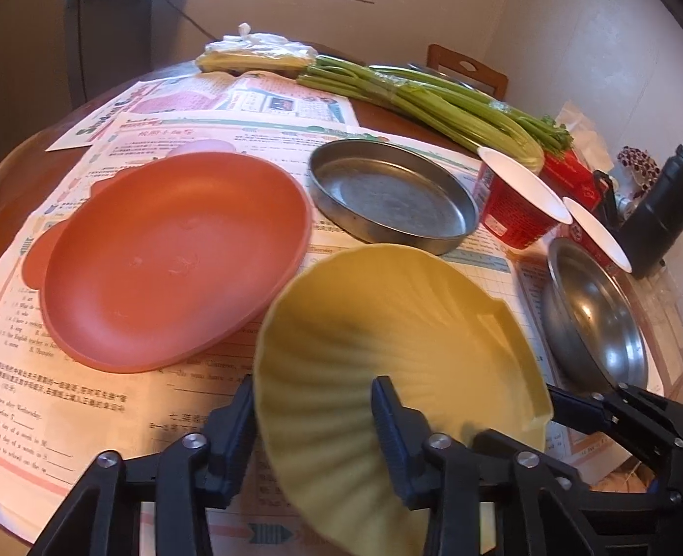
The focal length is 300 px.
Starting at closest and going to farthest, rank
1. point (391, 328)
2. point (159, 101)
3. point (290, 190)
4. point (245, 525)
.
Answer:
point (245, 525)
point (391, 328)
point (290, 190)
point (159, 101)

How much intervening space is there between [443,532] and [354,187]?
23.1 cm

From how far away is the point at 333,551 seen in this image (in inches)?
3.28

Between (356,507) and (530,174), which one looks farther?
(530,174)

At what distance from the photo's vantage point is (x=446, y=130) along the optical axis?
0.384 m

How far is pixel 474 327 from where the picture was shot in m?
0.158

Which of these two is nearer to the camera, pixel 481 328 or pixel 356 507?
pixel 356 507

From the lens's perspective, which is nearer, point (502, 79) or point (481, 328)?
point (481, 328)

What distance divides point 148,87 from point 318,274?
48.1 cm

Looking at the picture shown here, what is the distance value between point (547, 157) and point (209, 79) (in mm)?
606

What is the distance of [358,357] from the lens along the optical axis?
13.3cm

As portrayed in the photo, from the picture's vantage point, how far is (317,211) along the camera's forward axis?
8.07 inches

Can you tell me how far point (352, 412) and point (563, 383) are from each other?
161 millimetres

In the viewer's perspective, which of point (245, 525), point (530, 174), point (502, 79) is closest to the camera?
point (245, 525)

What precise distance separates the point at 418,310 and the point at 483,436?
0.072 m

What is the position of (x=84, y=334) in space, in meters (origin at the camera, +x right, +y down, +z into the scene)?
(-0.113, 0.022, 0.096)

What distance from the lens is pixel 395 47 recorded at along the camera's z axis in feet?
3.550

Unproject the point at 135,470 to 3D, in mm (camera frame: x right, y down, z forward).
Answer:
(-56, 52, 56)

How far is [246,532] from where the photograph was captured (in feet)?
0.266

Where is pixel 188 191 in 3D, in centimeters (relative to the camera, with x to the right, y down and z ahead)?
(-9.5, -5.7, 16.9)

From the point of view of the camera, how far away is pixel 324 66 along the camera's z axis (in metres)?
0.413

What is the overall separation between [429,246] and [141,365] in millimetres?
168

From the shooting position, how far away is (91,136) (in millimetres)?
232
